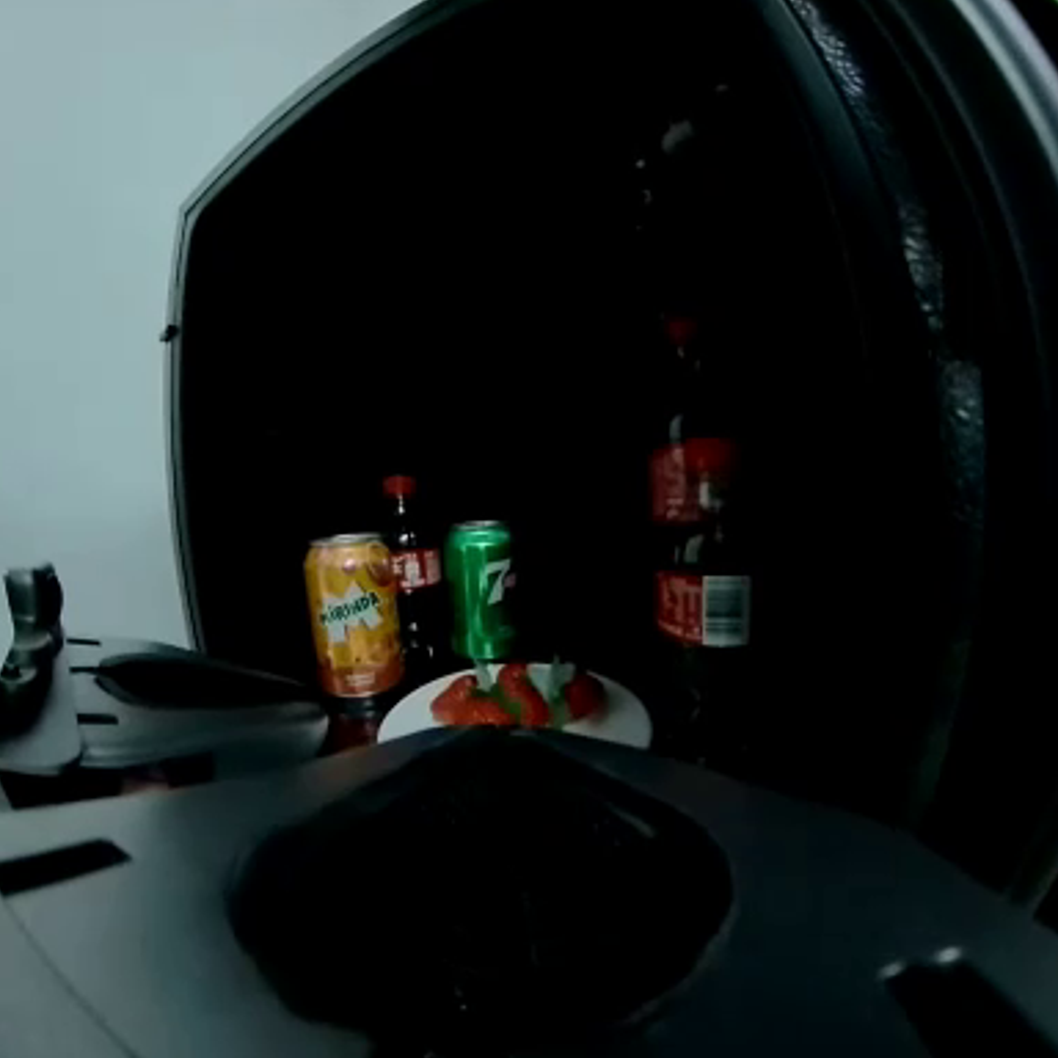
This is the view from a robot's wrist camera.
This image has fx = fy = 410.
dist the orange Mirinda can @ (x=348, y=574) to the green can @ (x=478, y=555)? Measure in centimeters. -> It's about 9.7 centimeters.
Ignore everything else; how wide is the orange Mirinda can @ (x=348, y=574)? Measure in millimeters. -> I'd estimate 55 millimeters.
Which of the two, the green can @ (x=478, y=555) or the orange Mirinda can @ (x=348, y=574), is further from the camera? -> Farther: the green can
